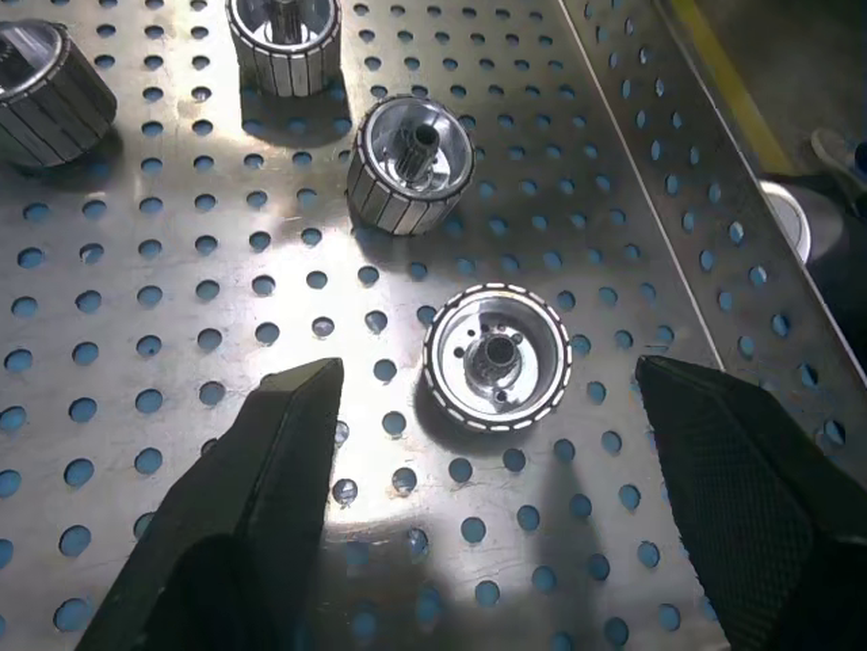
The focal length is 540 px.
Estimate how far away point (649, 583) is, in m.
0.13
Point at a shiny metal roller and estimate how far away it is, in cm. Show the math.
Pixel: (287, 40)
Edge pixels: (236, 48), (339, 48)
Size in the image = 339 - 236 = 103 px
Real size ≈ 3.2 cm
Depth = focal length * real size / size in the image = 540 * 3.2 / 103 = 16.8 cm
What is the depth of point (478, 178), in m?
0.18
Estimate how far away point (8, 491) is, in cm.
11.5
